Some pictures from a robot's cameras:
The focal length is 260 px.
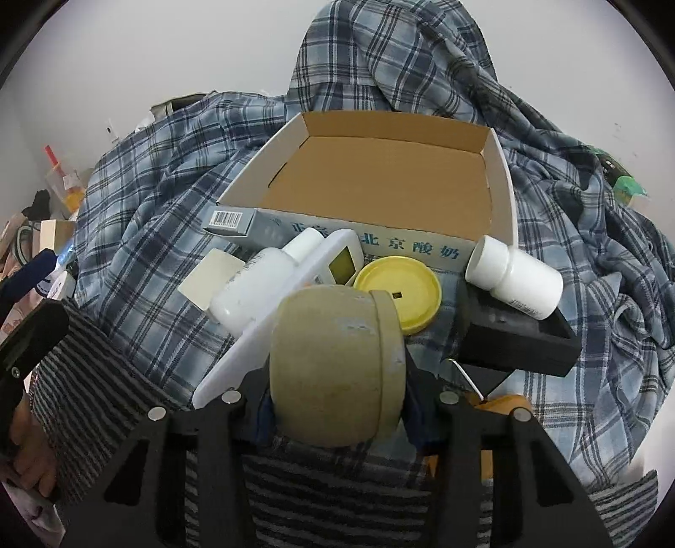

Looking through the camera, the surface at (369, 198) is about 238 millimeters away.
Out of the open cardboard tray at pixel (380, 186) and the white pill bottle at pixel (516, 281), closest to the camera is the white pill bottle.
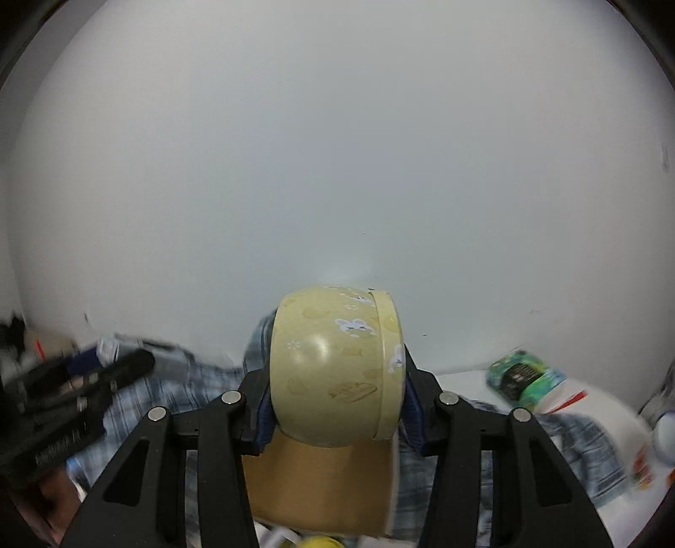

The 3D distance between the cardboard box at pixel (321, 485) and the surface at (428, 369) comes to 314 millimeters.
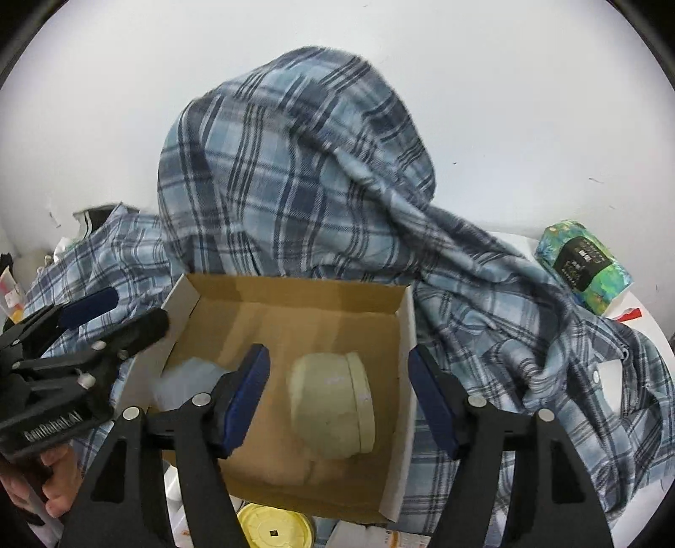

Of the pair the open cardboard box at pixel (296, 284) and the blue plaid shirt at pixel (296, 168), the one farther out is the open cardboard box.
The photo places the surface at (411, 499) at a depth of 129 millimeters.
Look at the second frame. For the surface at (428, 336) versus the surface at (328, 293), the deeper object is the surface at (428, 336).
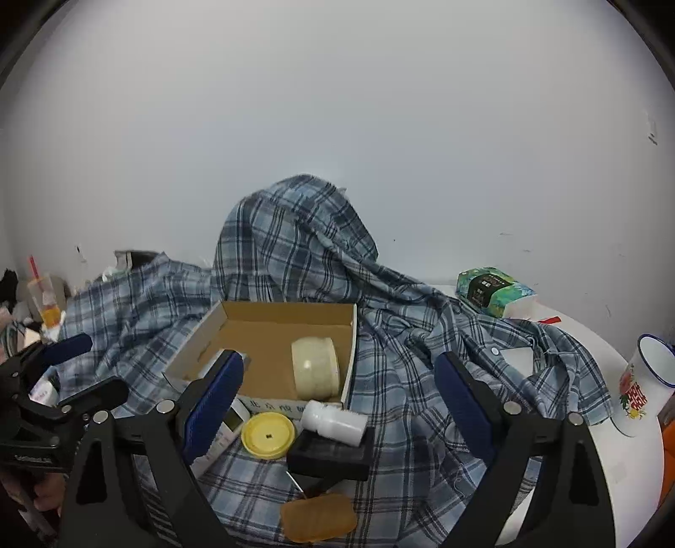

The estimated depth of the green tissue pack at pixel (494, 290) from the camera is 375 millimeters.
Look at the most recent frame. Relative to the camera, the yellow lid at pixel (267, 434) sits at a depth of 234 millimeters.
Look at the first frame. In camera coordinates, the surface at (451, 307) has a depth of 159 millimeters.
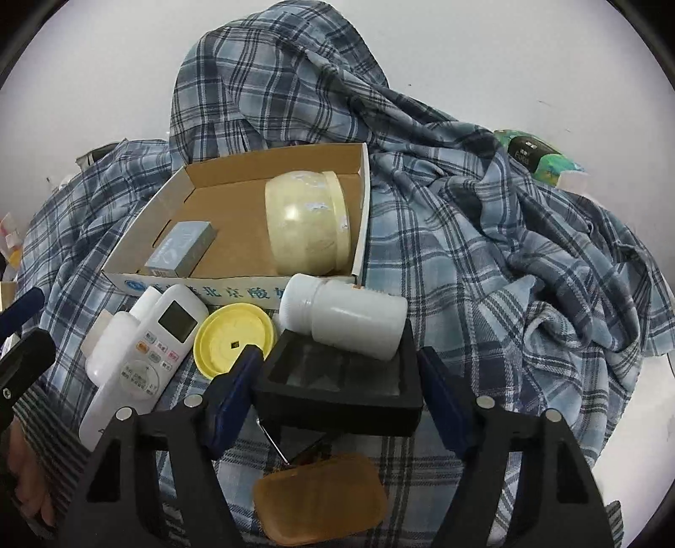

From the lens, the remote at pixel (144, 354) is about 129 millimeters away.
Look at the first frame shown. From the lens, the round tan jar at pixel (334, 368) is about 80 millimeters away.
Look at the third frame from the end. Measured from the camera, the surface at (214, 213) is 203 millimeters away.
